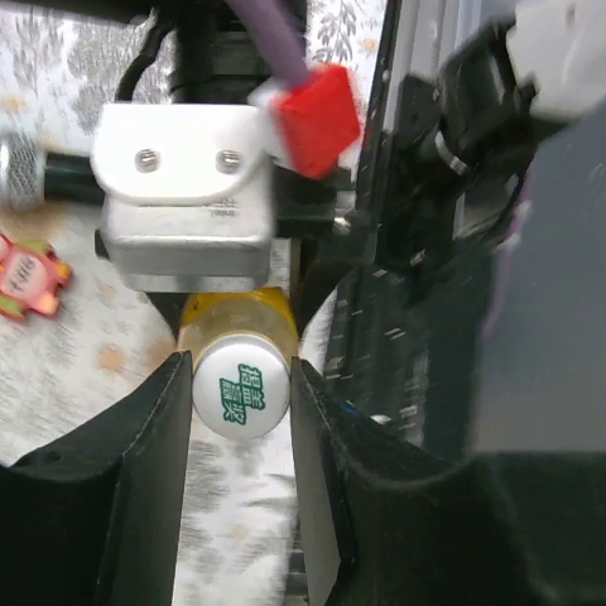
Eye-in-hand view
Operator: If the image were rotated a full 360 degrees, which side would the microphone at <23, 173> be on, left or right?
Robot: Left.
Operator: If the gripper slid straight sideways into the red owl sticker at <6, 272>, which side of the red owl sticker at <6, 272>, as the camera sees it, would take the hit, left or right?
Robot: Right.
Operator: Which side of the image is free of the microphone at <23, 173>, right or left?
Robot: Right.
